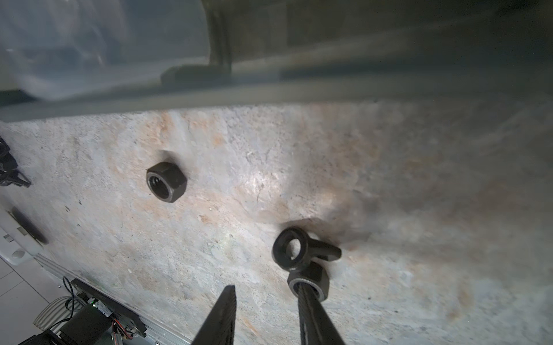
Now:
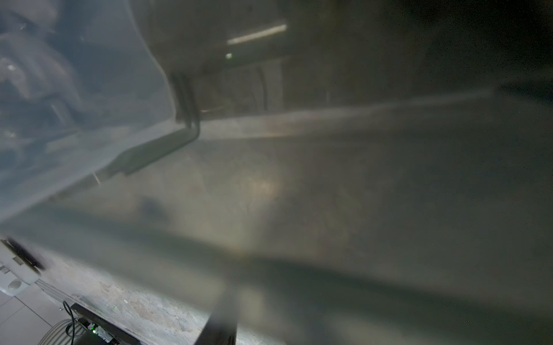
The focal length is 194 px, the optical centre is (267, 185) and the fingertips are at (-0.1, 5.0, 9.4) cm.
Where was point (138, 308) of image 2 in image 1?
[142, 278]
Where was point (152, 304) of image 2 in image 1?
[157, 272]
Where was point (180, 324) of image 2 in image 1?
[184, 292]
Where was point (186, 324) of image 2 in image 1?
[190, 291]
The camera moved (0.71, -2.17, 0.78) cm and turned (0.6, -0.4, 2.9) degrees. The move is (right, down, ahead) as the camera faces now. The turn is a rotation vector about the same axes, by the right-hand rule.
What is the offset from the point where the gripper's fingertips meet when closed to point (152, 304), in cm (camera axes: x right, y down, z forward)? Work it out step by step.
Match in image 1: (157, 272)
Lens distortion: small
Corrected for the turn = (157, 272) rotated by (-0.6, 0.4, -2.9) degrees = (163, 280)
Disparity in y = 280 − 304 = -24 px
Pixels from centre = 280 − 185 = 95 px
Depth = (focal length × move down − pixels from centre × move ahead) ÷ disparity = (194 × (-2.17) − 95 × 0.78) ÷ (-24) = (-420.98 − 74.1) ÷ (-24) = -495.08 ÷ (-24) = 20.6 cm
Right of the camera ≈ -12.2 cm
Down from the camera ≈ 11.9 cm
From the fingertips = (right, down, depth) − fingertips = (-12.2, 11.9, 20.6) − (-0.1, 5.0, 9.4) = (-12.1, 6.9, 11.2) cm
If I closed now, would that point be between the fingertips? no
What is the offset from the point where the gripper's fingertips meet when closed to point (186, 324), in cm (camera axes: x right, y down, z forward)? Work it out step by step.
Match in image 1: (190, 291)
Lens distortion: small
Corrected for the turn = (190, 291) rotated by (-0.6, 0.4, -2.9) degrees = (197, 297)
Disparity in y = 297 − 324 = -27 px
Pixels from centre = 297 − 185 = 112 px
Depth = (focal length × move down − pixels from centre × move ahead) ÷ disparity = (194 × (-2.17) − 112 × 0.78) ÷ (-27) = (-420.98 − 87.36) ÷ (-27) = -508.34 ÷ (-27) = 18.8 cm
Right of the camera ≈ -7.8 cm
Down from the camera ≈ 12.7 cm
From the fingertips = (right, down, depth) − fingertips = (-7.8, 12.7, 18.8) − (-0.1, 5.0, 9.4) = (-7.7, 7.7, 9.4) cm
If I closed now, would that point be between the fingertips? no
